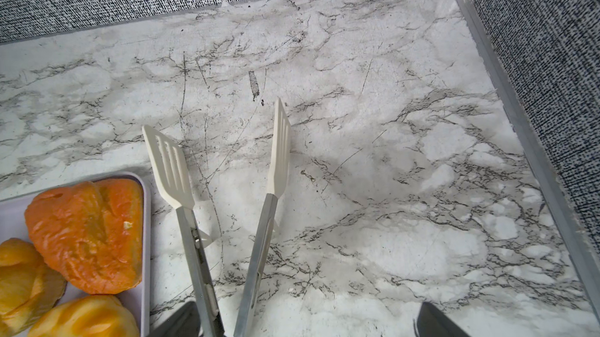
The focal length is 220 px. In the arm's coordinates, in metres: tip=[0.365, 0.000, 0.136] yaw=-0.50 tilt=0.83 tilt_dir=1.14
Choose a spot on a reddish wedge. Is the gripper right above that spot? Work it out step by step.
Reddish wedge: at (87, 235)
Where the gripper would land: (318, 295)
Gap right in the picture: about -0.207 m
Gap up in the picture: about 0.050 m
Picture right, in the arm's axes = (cos(yaw), sin(yaw)) = (cos(-0.50), sin(-0.50)) = (0.878, -0.479)
Picture up, in the arm's axes = (-sin(yaw), cos(yaw)) = (0.479, 0.878)
Move = gap right * picture right + gap up * picture up = -0.207 * (0.878, -0.479) + 0.050 * (0.479, 0.878) = (-0.158, 0.143) m
New position = tip + move = (0.365, 0.000) + (-0.158, 0.143) = (0.207, 0.143) m
Length of the move = sqrt((-0.158)^2 + 0.143^2) = 0.213 m
Lined up (within 0.02 m)? 0.213 >= 0.02, so no
